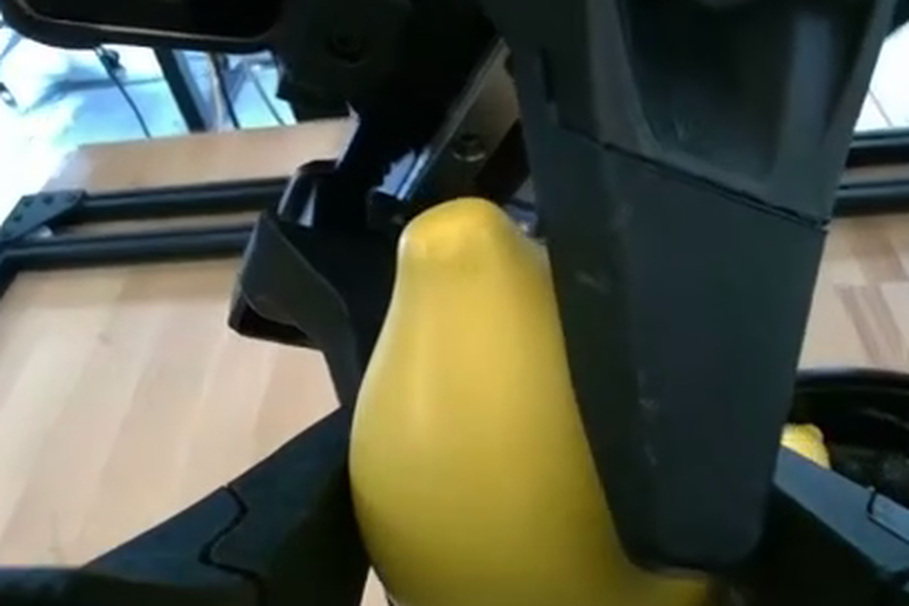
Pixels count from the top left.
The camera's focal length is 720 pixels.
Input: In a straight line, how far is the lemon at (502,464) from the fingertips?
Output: 4 centimeters
